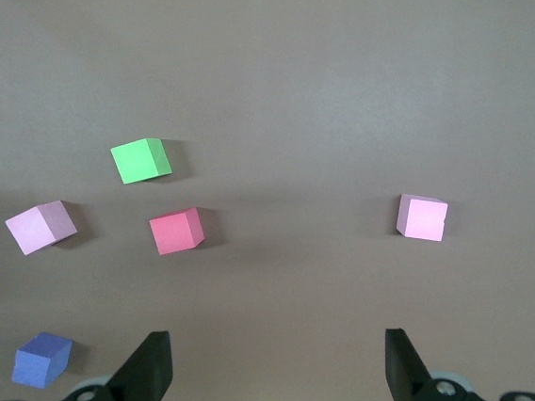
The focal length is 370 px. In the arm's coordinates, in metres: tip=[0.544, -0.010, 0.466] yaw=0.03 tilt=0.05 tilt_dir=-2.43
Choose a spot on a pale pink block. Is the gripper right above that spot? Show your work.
Pale pink block: pixel (421, 215)
Spot straight below the gripper: (304, 196)
Gap right in the picture ≈ 0.183 m
Gap up in the picture ≈ -0.023 m
Picture right, in the arm's axes = (cos(yaw), sin(yaw)) = (cos(0.03), sin(0.03)) = (1.000, 0.030)
Picture up, in the arm's axes = (-sin(yaw), cos(yaw)) = (-0.030, 1.000)
Move = gap right · picture right + gap up · picture up = 0.183 · (1.000, 0.030) + (-0.023) · (-0.030, 1.000) = (0.184, -0.018) m
Goal = tip + move = (0.544, -0.010) + (0.184, -0.018) = (0.728, -0.028) m
Length of the move = √(0.184² + (-0.018)²) = 0.185 m
Lined up (within 0.02 m)? 0.185 ≥ 0.02, so no
